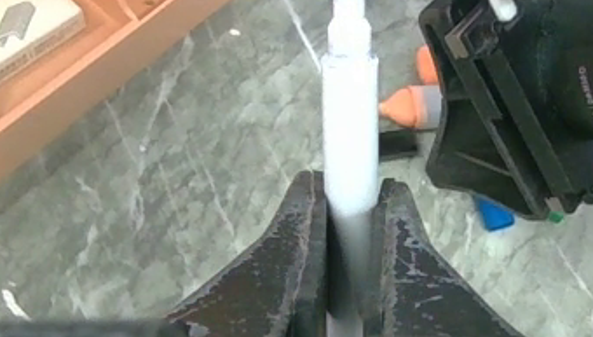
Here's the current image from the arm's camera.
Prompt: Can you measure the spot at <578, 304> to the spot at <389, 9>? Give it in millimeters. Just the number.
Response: 188

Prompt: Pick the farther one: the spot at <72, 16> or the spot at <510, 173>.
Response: spot at <72, 16>

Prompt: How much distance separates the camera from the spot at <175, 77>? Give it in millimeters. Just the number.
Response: 383

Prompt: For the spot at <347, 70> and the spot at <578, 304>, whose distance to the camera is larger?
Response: spot at <578, 304>

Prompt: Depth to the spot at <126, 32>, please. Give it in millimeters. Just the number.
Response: 341

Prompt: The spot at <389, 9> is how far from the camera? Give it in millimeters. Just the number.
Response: 419

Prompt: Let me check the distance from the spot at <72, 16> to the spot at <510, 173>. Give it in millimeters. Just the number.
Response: 200

